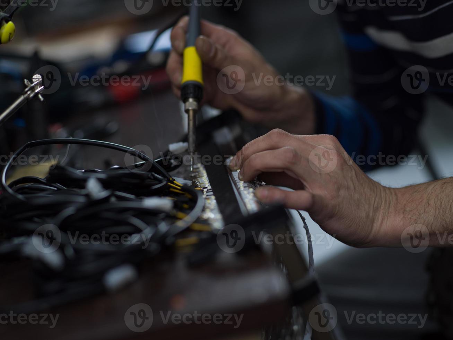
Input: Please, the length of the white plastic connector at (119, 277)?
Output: 1.1 inches end to end.
